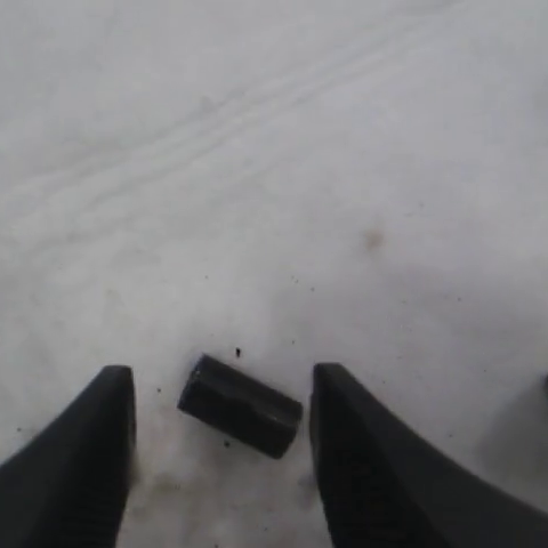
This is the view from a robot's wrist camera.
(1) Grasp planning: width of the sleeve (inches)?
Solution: 0.7 inches
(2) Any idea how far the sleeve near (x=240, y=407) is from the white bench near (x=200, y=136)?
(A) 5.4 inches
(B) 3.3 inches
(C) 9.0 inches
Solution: B
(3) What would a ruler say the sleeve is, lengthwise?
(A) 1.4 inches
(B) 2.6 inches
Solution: A
